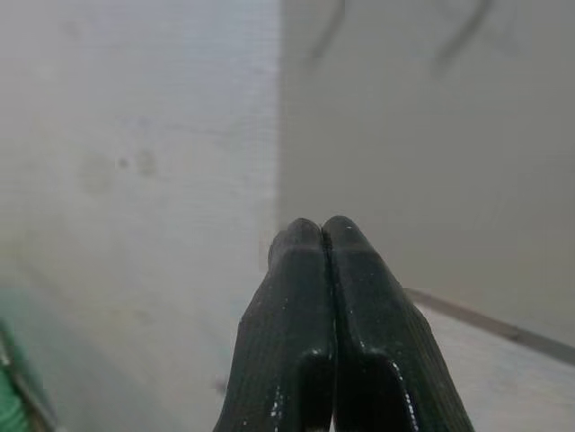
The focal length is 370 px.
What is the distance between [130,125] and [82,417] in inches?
31.56

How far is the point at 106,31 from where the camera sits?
287 mm

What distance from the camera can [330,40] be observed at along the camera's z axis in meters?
0.18

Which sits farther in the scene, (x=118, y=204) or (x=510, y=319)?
(x=118, y=204)

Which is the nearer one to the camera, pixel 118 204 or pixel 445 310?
pixel 445 310

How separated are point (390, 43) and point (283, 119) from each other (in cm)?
7.3

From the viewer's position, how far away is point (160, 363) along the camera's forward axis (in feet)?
1.40

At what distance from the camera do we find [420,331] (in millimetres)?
62

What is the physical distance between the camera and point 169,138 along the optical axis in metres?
0.28

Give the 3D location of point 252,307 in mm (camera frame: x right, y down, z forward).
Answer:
(-7, 17, 67)

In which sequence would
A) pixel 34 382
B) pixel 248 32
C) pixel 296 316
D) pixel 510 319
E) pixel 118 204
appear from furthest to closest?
1. pixel 34 382
2. pixel 118 204
3. pixel 248 32
4. pixel 510 319
5. pixel 296 316

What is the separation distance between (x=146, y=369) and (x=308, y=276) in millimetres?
466

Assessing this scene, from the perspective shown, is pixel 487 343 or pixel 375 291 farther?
pixel 487 343

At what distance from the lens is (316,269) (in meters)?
0.07

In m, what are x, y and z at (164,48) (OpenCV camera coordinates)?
(-0.086, -0.115, 0.252)

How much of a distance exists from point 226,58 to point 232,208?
100mm

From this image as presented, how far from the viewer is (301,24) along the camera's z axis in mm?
183

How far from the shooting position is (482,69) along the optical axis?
141mm

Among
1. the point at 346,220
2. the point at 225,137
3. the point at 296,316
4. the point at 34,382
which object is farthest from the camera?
the point at 34,382

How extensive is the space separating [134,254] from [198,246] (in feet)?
0.38

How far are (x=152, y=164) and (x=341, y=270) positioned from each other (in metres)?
0.27

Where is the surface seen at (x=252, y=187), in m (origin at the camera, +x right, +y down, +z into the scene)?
(-0.023, -0.017, 0.243)

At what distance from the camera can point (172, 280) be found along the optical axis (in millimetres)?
346
